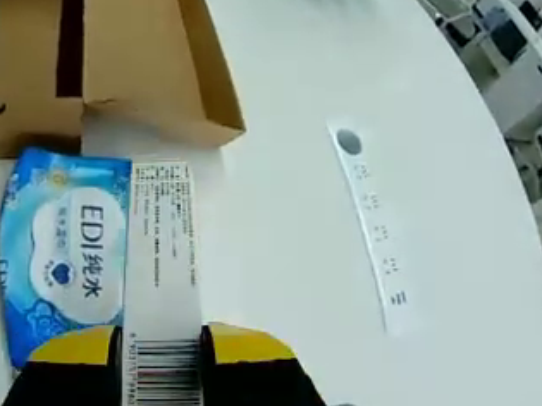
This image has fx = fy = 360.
Input: Could you estimate how far the spot at pixel (355, 88) is from the camera in cm?
Output: 54.0 cm
Input: how far apart the tissue pack at (61, 260) and the open shoe box at (61, 36)
Give it in cm.
Output: 28.4 cm
Input: Estimate the distance from the camera to the tissue pack at (61, 260). Give it in cm.
Output: 22.9 cm
Input: So how far is the spot at pixel (355, 88) from the spot at pixel (355, 159) in cm?
Output: 13.8 cm
Input: What depth would a depth sensor at the camera report for the open shoe box at (61, 36) in cm?
Output: 34.3 cm
Input: Give the depth of the spot at pixel (394, 172) relative to the camera. Give it in cm.
Output: 49.9 cm
